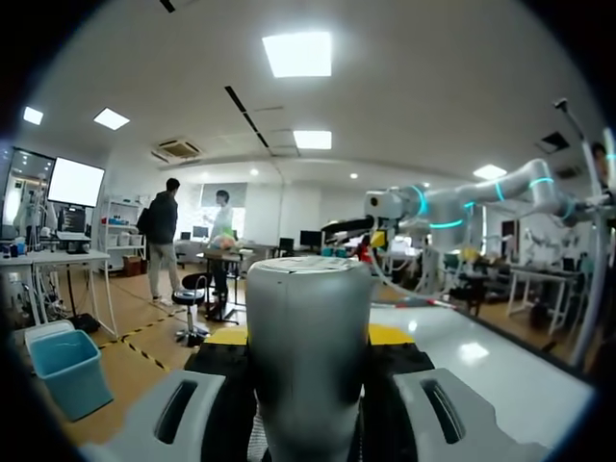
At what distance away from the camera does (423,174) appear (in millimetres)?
3810

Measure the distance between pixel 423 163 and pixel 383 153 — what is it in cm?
89.8

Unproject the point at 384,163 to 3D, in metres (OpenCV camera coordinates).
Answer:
(1.457, -1.523, 3.772)

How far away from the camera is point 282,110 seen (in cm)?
230.9

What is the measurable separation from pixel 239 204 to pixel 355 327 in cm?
523.7

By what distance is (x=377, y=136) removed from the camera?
280.0 centimetres

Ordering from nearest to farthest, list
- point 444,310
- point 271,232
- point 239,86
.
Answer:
point 444,310
point 239,86
point 271,232

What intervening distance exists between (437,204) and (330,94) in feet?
7.082

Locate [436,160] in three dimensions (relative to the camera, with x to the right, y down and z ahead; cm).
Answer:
(236.5, -148.9, 318.0)

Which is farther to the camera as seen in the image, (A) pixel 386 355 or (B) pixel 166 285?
(B) pixel 166 285

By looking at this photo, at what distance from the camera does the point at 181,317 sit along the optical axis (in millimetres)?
1857

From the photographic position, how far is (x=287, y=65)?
1408 millimetres

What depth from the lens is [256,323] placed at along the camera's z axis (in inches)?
2.84

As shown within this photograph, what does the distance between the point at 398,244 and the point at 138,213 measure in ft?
20.387

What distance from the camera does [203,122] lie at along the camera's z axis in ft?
7.896

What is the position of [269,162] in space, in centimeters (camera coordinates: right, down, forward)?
(-90.1, -156.6, 394.0)

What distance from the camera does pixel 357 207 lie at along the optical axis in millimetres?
4857

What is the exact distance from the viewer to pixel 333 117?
8.058 feet

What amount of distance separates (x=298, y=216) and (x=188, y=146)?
9.775ft

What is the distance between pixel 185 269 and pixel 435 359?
16.562 ft

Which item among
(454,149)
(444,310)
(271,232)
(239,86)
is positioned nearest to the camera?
(444,310)

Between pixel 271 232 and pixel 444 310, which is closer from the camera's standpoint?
pixel 444 310

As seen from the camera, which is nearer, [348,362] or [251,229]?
[348,362]
